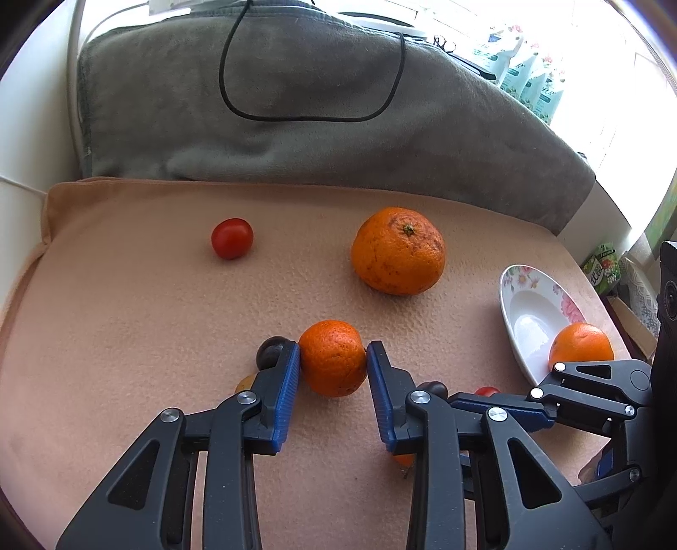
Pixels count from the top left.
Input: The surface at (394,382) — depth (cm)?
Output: 8.9cm
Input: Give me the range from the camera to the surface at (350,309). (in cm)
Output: 18.3cm
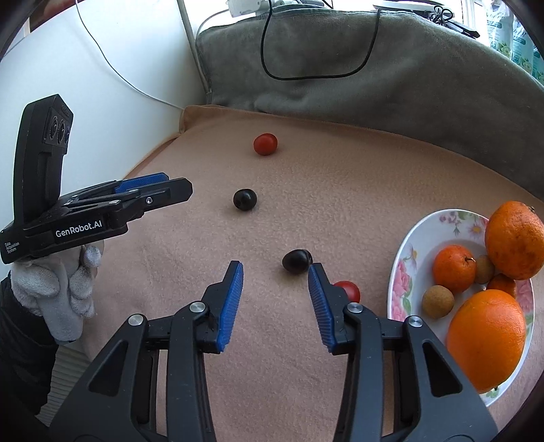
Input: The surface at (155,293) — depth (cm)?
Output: 17.0cm
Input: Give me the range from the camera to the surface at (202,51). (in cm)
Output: 30.5cm
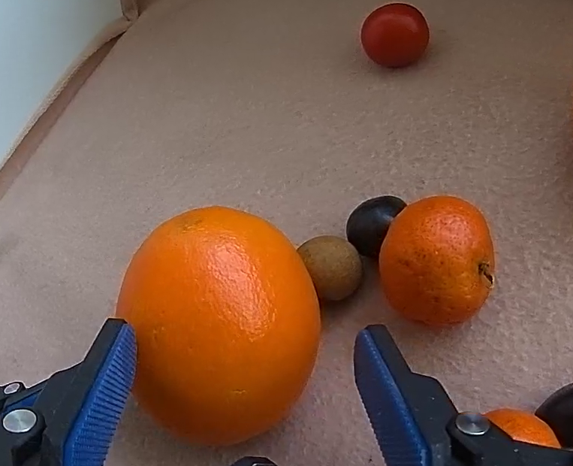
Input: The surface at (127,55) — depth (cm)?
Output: 30.2cm
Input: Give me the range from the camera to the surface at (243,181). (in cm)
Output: 20.8cm
